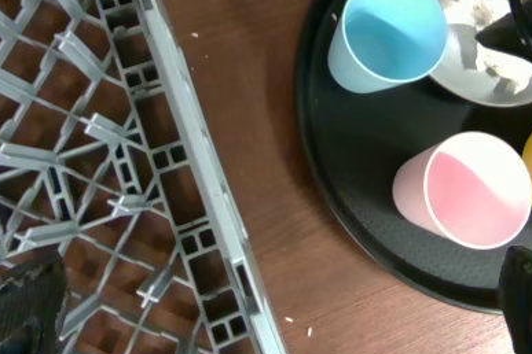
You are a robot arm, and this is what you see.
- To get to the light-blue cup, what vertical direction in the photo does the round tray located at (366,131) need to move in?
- Up
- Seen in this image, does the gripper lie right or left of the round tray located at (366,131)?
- Left
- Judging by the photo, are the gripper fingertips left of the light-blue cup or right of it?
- Left
